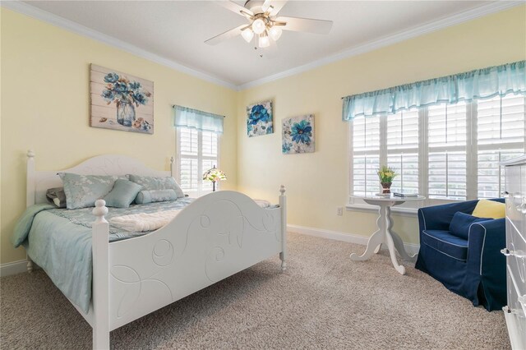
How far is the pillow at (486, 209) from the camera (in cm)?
205.9
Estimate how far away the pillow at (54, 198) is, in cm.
229.5
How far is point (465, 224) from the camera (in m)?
2.094
